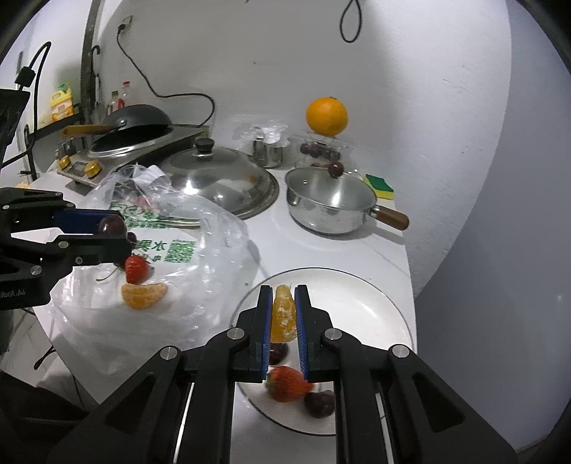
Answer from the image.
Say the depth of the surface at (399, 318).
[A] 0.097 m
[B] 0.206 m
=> [B]
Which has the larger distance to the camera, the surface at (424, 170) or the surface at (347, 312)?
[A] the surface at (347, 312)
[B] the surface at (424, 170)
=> [B]
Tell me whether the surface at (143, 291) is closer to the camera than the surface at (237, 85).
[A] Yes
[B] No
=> [A]
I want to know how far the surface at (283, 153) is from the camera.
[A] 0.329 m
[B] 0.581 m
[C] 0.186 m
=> [B]
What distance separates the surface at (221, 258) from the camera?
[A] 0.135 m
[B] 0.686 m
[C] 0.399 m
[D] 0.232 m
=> [D]
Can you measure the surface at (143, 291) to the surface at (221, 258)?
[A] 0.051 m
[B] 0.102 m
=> [B]
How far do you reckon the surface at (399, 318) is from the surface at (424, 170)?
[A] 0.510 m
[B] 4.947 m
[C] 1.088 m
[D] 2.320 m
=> [A]
